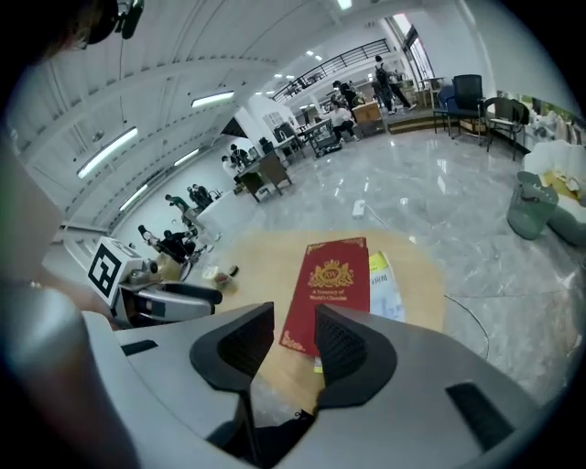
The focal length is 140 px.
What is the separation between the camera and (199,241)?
339.9 centimetres

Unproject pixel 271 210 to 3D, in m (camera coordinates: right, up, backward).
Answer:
(-0.377, 0.451, -2.255)

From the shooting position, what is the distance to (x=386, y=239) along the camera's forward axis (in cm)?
35.9

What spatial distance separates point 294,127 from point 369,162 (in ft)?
12.501

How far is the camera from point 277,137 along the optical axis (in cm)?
393.9

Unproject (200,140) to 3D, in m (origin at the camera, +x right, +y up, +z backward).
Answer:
(-3.524, 3.662, -4.023)

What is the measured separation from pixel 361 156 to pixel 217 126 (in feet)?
16.851

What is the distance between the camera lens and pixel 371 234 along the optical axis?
400 mm

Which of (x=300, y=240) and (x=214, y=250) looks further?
(x=214, y=250)

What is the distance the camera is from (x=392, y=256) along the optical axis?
318 millimetres

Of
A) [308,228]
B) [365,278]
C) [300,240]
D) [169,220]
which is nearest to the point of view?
[365,278]

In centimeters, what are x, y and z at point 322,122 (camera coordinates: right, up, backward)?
(72.7, 294.2, -290.7)

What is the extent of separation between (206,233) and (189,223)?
31.39 inches

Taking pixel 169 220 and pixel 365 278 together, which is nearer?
pixel 365 278

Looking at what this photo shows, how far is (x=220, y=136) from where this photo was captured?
15.473ft

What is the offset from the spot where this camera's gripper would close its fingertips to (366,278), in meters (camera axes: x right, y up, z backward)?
(0.153, -0.029, -0.150)

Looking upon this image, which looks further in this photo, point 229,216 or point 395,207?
point 229,216

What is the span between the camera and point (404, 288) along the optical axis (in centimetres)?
25.0

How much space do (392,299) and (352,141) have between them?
395.2 centimetres

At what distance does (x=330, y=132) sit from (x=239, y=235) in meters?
3.489

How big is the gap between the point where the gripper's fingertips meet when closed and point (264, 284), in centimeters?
42.1

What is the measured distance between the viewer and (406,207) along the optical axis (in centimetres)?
92.4

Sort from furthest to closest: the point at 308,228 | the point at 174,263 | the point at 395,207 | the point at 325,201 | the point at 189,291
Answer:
the point at 174,263, the point at 325,201, the point at 308,228, the point at 395,207, the point at 189,291

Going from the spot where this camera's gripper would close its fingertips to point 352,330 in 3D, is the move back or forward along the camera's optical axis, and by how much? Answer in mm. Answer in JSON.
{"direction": "back", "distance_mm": 43}

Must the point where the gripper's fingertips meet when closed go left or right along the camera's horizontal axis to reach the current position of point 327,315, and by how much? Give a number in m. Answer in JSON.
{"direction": "right", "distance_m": 0.030}

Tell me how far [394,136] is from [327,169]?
1.621 meters

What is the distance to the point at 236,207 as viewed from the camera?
117.98 inches
